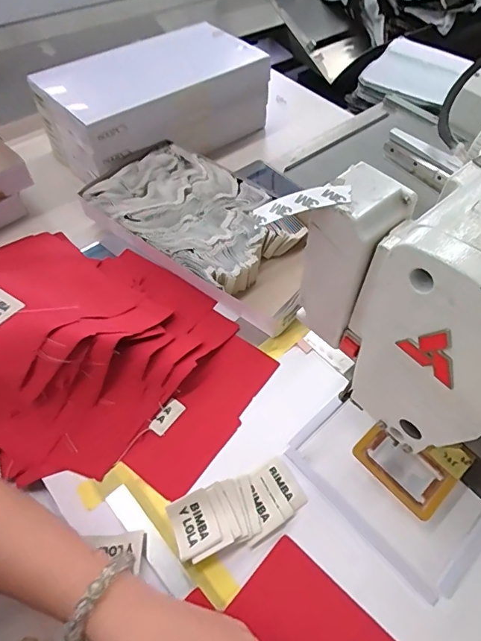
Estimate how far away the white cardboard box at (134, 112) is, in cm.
69.4
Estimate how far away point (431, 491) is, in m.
0.387
